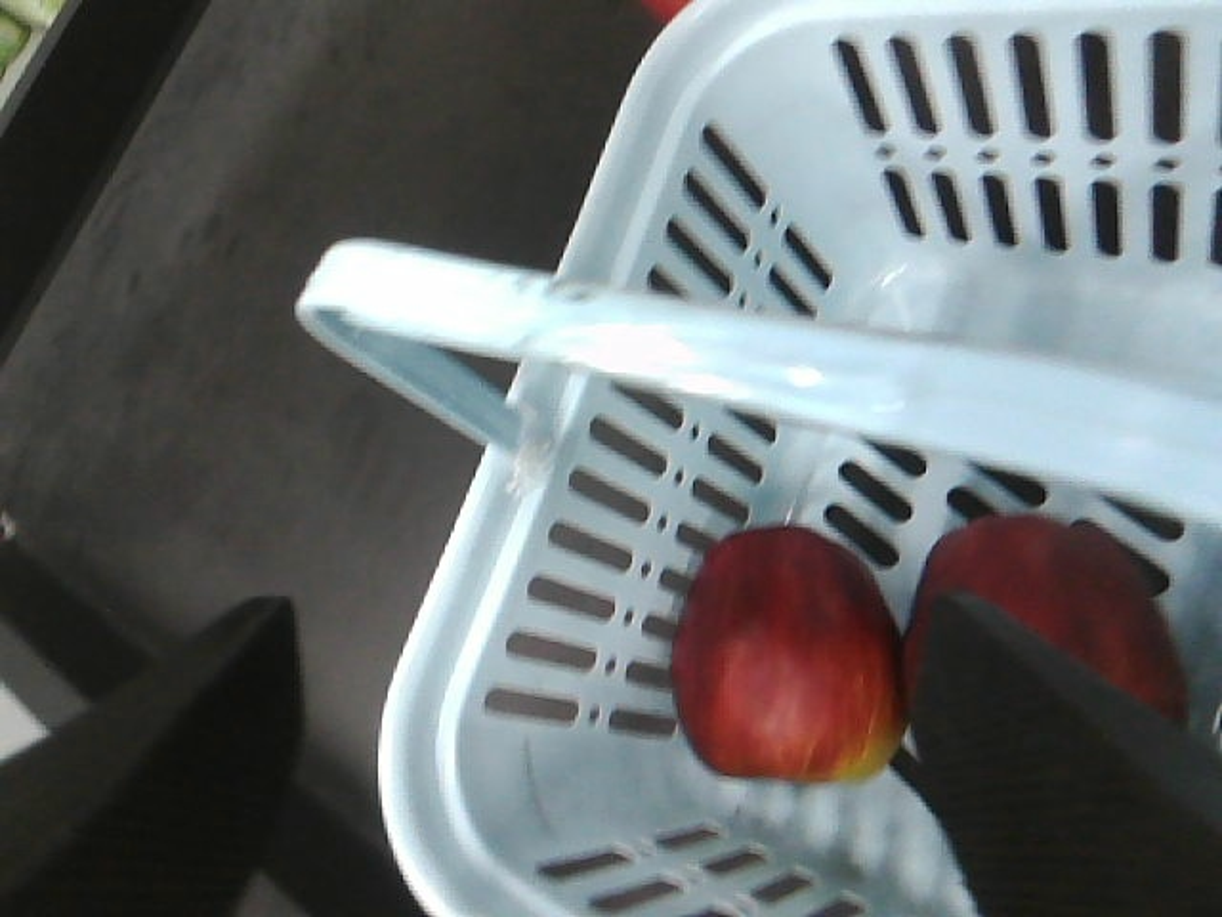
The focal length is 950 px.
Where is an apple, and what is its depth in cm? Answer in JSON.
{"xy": [787, 639], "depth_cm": 28.1}
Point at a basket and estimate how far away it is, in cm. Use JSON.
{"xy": [930, 224], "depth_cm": 33.8}
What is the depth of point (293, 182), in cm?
61.0
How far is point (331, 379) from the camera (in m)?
0.522
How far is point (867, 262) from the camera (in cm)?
36.0
